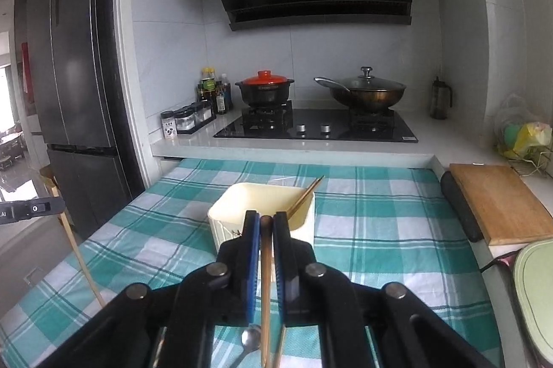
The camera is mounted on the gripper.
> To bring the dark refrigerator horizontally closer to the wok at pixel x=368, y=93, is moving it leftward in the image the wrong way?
Yes
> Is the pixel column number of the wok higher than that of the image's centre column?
Yes
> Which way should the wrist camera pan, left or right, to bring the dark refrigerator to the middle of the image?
Left
